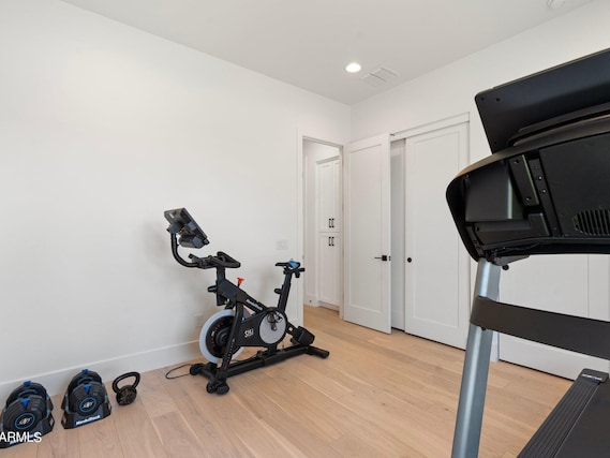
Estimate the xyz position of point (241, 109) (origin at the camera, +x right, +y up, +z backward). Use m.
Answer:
(-0.67, 1.27, -3.43)

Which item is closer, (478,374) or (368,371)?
(478,374)

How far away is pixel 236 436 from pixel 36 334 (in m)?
1.69

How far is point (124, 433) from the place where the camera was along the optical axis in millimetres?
1975

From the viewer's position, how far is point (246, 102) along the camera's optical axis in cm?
346

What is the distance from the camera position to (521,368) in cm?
285

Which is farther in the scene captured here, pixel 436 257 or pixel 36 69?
pixel 436 257

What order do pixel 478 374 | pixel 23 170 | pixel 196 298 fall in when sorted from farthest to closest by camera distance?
pixel 196 298, pixel 23 170, pixel 478 374

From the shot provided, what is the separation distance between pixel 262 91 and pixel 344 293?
2.76 m

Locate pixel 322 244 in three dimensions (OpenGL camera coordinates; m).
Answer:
(0.28, -0.24, -5.12)

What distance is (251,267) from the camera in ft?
11.5

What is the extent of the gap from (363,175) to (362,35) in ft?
5.41

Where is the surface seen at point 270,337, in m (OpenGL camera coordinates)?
(-0.31, -0.98, -2.89)

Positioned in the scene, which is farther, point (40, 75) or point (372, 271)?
point (372, 271)

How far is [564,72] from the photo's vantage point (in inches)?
23.7

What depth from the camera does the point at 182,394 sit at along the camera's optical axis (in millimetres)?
2447

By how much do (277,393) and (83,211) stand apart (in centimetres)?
208

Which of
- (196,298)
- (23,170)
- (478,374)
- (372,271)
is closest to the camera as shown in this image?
(478,374)

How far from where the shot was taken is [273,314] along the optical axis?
9.45ft

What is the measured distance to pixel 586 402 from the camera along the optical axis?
1.63 m

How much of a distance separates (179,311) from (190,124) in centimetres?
178

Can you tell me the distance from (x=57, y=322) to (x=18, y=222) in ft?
2.58

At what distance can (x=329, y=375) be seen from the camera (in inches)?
107
